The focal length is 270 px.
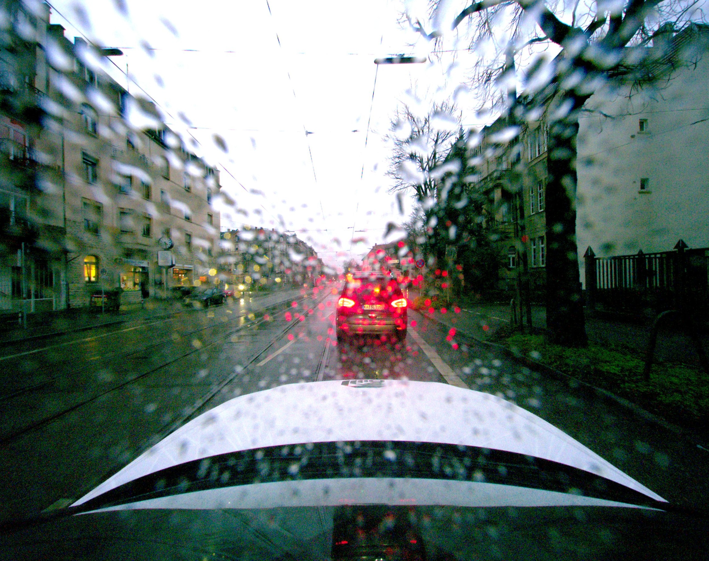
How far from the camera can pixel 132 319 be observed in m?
13.4

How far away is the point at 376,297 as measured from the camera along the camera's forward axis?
6279 millimetres

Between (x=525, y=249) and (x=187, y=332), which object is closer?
(x=525, y=249)

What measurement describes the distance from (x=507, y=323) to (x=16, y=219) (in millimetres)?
24343

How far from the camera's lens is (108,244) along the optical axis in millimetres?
19820

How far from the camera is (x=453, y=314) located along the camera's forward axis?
11.8m

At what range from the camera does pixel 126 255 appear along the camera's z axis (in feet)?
69.9

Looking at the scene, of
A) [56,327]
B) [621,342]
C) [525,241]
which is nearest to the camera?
[621,342]

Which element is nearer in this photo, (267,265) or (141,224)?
(141,224)

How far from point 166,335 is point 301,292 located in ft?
128

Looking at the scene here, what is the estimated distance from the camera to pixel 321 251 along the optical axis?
155ft

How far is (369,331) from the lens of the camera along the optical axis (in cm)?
613

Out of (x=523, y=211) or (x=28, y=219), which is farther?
(x=28, y=219)

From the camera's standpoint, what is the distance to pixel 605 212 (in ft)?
56.2

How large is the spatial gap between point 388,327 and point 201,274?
108ft

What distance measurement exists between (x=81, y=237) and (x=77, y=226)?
0.73 meters

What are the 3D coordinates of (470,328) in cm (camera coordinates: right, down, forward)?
(351, 155, 839)

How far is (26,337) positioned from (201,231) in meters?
26.9

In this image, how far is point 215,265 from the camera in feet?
119

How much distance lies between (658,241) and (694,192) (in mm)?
3107

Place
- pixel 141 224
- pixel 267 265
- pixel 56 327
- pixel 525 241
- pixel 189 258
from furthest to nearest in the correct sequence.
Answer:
pixel 267 265 → pixel 189 258 → pixel 141 224 → pixel 56 327 → pixel 525 241

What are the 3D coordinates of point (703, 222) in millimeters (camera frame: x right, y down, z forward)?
(19442, -3158, 14986)

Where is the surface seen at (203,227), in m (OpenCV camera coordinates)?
(-19.67, -6.45, 33.53)
